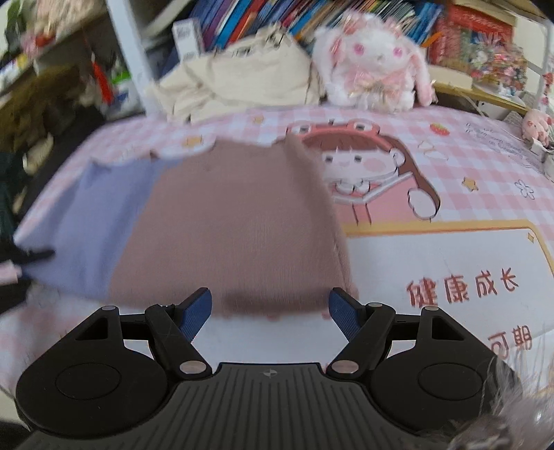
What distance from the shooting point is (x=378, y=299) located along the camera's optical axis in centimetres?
18.9

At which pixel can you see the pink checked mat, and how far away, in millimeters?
(450, 166), 278 millimeters

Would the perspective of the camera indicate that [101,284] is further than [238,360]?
Yes

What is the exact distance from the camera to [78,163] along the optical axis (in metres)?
0.427

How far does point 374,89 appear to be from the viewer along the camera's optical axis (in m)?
0.352

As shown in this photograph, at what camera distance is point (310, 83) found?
15.71 inches

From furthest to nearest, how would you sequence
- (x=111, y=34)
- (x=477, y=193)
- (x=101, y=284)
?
(x=111, y=34), (x=477, y=193), (x=101, y=284)

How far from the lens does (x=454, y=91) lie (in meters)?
0.377

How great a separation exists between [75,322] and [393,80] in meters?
0.546

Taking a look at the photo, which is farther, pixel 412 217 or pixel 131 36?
pixel 131 36

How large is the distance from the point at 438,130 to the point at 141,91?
1.948 feet

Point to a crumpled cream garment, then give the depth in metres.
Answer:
[242, 76], 0.414 metres

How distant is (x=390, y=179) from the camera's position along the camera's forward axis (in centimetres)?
27.3

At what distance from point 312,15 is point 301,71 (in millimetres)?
154

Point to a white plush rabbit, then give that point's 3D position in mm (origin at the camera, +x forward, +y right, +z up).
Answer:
(377, 69), at (323, 174, 254)

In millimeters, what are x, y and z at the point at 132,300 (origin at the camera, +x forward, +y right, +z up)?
(181, -109, -56)

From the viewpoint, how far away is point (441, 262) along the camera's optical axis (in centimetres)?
19.8

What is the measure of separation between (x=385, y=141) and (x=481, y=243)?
19.5 centimetres

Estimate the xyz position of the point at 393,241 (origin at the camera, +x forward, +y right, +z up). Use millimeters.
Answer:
(221, 117, -10)

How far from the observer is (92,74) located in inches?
22.73
